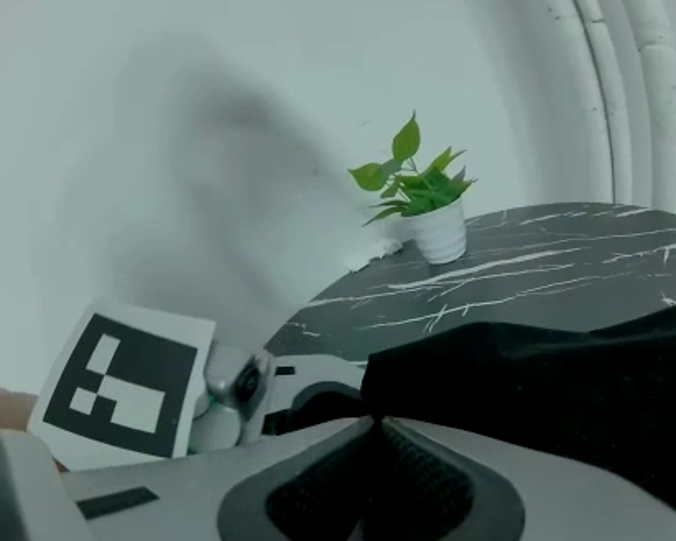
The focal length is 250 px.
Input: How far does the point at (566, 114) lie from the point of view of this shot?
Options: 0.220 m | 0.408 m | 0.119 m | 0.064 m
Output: 0.408 m
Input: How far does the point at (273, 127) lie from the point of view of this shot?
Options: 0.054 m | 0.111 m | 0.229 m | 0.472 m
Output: 0.472 m
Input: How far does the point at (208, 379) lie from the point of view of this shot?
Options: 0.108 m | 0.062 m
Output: 0.108 m
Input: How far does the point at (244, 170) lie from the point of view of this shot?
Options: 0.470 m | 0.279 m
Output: 0.470 m
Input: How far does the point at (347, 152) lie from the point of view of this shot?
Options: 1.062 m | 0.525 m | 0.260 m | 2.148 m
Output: 0.525 m
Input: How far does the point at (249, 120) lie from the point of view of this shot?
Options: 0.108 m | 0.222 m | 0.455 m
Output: 0.455 m
